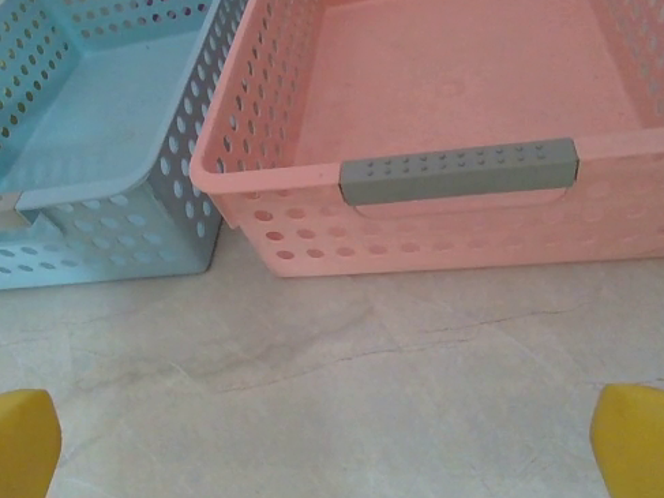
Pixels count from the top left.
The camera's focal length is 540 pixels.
In the wrist view, how should the gripper be shifted to sit in line with the pink basket seen at (517, 82), in meters? You'd go 0.119m to the right and 0.001m up.
how far ahead of the gripper tips is the pink basket seen at (517, 82) along its axis
I need it in meters. Around 0.257m forward.
Is the gripper going to be short of the blue basket seen at (38, 157) even after moving 0.4m in the direction it points? no
The blue basket seen at (38, 157) sits on which side of the fingers, left or right? I'm going with left.
